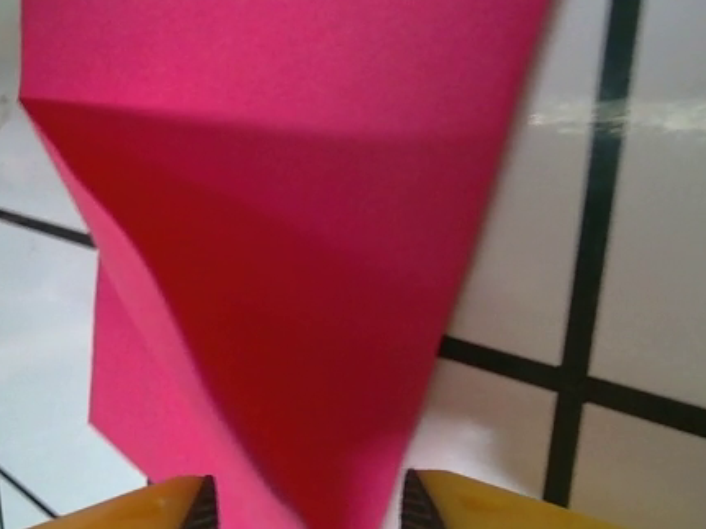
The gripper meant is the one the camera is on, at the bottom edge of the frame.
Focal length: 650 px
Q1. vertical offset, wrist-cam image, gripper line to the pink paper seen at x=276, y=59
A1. Up by 5.4 centimeters

